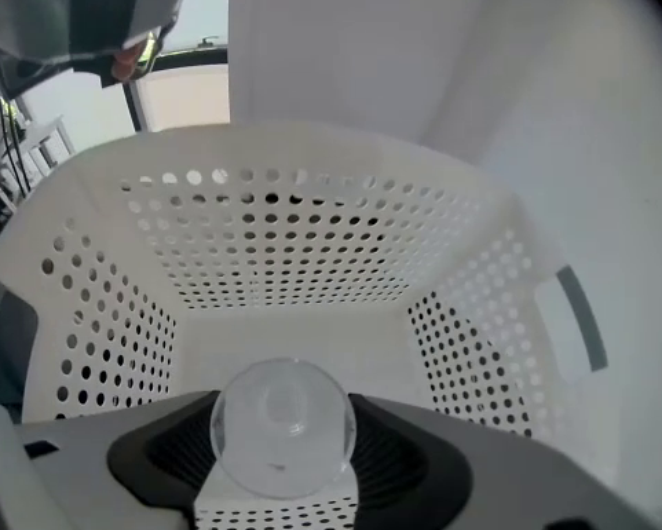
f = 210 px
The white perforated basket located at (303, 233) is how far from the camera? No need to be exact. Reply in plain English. The white perforated basket located at (303, 233) appears at a camera distance of 16 centimetres.
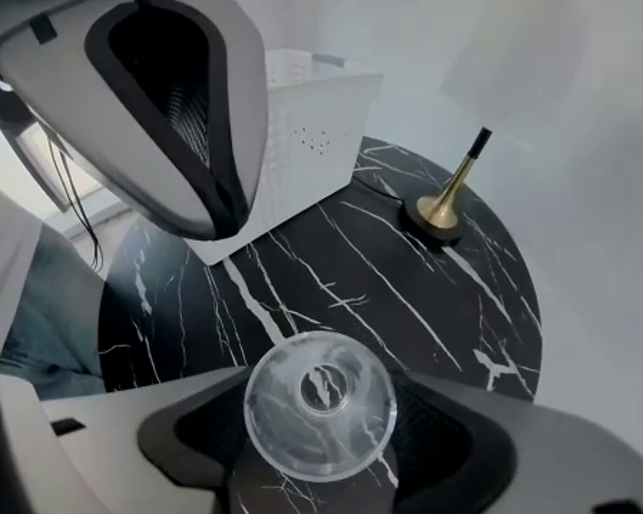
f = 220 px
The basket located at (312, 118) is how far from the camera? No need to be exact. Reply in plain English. The basket located at (312, 118) appears at a camera distance of 24 centimetres.
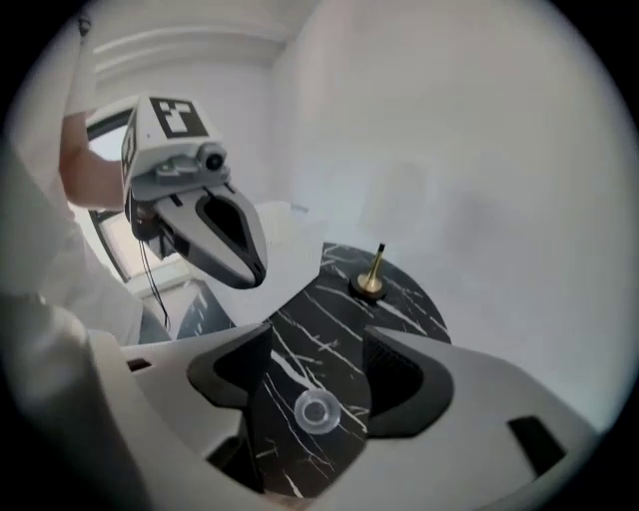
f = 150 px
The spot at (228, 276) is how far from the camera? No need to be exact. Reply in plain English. The spot at (228, 276) appears at a camera distance of 11 centimetres.
